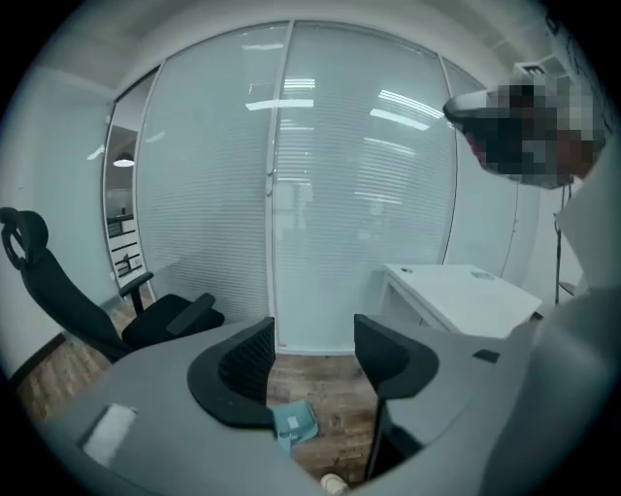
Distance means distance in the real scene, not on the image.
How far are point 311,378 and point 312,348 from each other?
21.5cm

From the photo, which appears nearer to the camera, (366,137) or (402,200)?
(366,137)

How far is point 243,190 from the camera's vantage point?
0.661m

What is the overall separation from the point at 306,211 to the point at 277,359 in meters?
1.034

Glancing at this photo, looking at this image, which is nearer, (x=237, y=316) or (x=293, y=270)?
(x=293, y=270)

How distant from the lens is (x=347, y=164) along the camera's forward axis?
64.1 centimetres

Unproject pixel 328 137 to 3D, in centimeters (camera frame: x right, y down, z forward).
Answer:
(7.6, -53.1, 60.3)

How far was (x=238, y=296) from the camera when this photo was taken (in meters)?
0.830

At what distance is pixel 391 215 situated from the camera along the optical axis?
27.89 inches

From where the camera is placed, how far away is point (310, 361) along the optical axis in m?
0.901

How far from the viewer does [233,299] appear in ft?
2.746

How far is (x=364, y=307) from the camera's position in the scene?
0.855m

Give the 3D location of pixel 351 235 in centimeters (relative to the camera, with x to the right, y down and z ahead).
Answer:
(20.1, -5.9, 73.7)

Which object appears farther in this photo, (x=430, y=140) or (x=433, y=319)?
(x=430, y=140)

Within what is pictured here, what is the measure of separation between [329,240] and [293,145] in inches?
19.78

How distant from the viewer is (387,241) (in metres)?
0.745

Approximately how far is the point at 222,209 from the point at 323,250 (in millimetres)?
574
